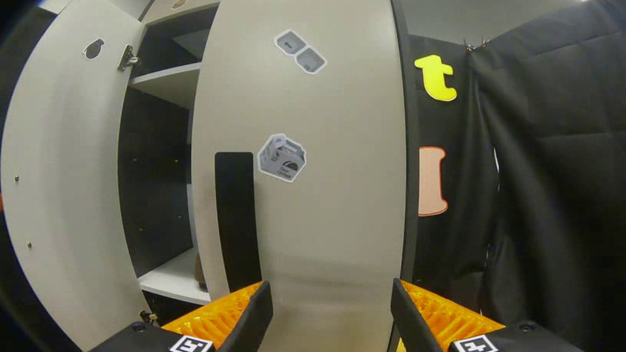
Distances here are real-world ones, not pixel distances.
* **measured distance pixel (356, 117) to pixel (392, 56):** 0.119 m.
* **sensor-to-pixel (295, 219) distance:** 0.288 m.
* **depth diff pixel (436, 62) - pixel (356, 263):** 0.635 m.
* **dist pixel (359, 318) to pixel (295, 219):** 0.194 m.
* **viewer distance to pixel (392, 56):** 0.288 m.
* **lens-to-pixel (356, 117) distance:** 0.288 m.
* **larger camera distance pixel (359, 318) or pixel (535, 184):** Pixel (535, 184).
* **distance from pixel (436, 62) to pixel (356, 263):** 1.097 m.
